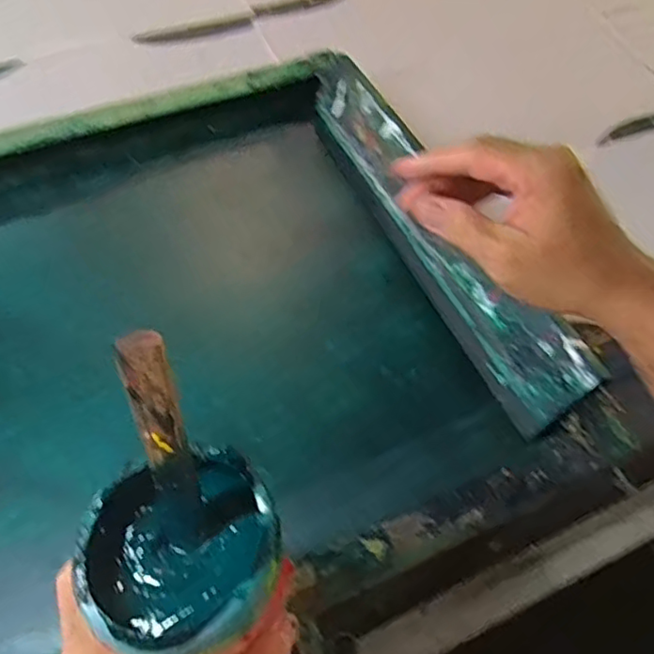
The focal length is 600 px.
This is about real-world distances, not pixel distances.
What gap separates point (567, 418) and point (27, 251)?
631 millimetres

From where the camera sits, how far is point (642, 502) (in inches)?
21.58

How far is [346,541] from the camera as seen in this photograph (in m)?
0.49

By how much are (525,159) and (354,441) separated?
33.4cm

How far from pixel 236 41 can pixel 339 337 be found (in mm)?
582

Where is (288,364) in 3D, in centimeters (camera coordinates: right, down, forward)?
(-4.1, 4.0, 64.3)

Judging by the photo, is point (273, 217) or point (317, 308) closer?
point (317, 308)

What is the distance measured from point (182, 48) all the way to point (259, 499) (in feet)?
2.81

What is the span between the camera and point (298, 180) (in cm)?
78.0

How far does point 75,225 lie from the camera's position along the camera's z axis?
2.449 ft

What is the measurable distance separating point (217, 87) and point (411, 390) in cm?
51.2

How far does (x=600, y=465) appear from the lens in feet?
1.76

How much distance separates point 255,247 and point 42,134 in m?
0.32

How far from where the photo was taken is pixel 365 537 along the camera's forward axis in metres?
0.50

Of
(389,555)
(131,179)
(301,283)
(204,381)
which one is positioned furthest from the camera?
(131,179)

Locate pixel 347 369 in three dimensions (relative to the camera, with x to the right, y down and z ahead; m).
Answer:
(0.021, 0.045, 0.635)

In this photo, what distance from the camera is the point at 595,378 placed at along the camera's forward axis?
51.3 centimetres

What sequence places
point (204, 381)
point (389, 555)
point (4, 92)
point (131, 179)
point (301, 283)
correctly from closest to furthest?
point (389, 555), point (204, 381), point (301, 283), point (131, 179), point (4, 92)

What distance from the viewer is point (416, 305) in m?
0.67

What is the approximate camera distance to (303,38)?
1000mm

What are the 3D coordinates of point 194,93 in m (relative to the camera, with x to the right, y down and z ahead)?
(-0.183, -0.322, 0.826)

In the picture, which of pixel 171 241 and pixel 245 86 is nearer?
pixel 171 241

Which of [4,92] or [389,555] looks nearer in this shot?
[389,555]
